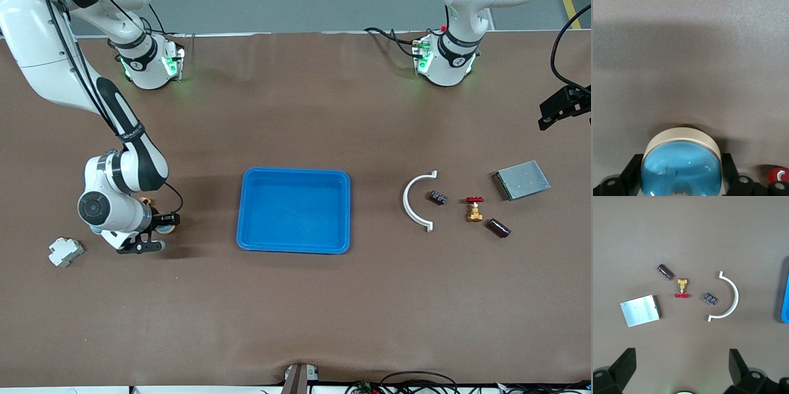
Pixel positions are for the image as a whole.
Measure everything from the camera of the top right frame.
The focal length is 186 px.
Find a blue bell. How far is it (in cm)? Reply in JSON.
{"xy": [682, 166], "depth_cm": 11.8}
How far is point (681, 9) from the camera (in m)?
0.125
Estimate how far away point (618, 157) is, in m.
0.164
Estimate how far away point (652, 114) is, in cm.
14.9
